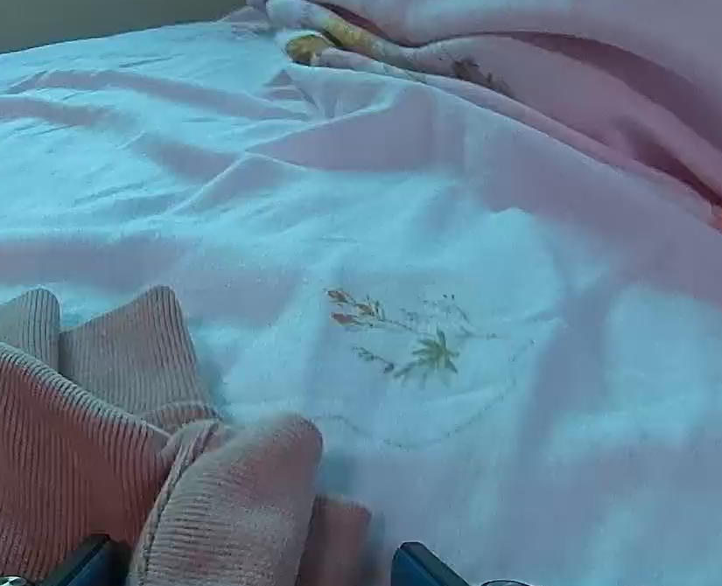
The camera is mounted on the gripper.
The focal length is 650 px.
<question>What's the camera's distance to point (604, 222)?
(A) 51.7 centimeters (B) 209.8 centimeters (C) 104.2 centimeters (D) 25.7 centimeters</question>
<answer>D</answer>
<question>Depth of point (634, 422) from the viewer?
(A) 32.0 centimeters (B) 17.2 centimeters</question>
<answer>B</answer>
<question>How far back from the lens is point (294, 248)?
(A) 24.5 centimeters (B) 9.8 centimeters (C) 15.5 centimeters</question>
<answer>A</answer>
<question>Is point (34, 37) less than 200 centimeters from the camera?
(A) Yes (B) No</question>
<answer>A</answer>
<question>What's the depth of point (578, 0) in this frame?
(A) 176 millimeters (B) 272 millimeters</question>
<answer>B</answer>
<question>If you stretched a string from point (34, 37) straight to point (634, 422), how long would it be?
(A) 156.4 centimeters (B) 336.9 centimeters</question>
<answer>A</answer>
